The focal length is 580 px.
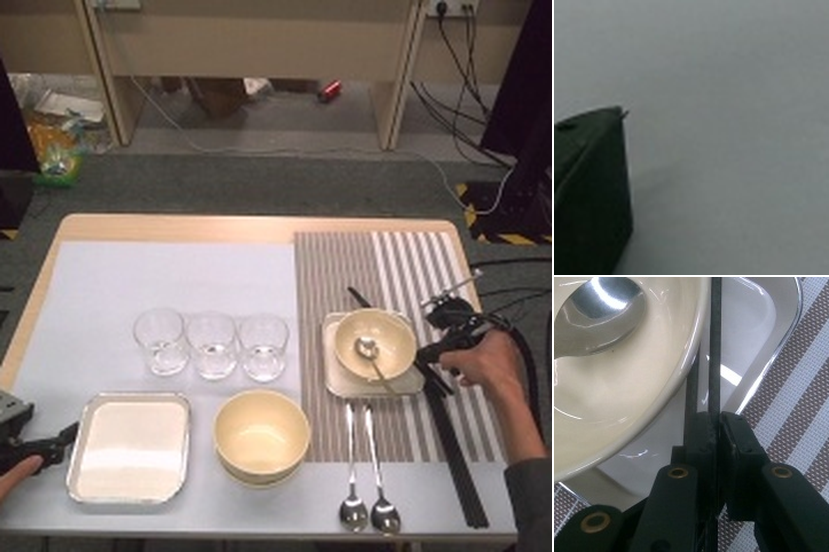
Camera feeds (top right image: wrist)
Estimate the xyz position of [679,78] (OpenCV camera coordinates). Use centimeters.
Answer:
(-0.2, -1.3, 13.1)

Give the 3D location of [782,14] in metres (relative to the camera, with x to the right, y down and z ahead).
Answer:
(0.022, -0.029, 0.133)

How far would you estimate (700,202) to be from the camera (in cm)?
11.7

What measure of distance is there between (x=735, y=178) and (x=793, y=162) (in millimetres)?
12

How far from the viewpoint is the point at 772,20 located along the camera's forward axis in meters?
0.133

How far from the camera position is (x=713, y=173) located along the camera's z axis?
0.119 m

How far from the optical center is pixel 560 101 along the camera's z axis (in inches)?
5.23

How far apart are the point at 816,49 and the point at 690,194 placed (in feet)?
0.143

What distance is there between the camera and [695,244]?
0.373 feet

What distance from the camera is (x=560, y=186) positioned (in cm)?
7.8

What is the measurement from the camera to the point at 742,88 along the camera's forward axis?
12.6 centimetres

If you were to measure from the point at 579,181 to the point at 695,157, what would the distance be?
4.3 centimetres

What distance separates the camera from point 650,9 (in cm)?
14.0

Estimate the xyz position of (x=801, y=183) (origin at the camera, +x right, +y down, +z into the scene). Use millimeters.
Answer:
(22, 9, 115)

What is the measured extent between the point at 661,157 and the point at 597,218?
0.121ft

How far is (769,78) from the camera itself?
0.127 m
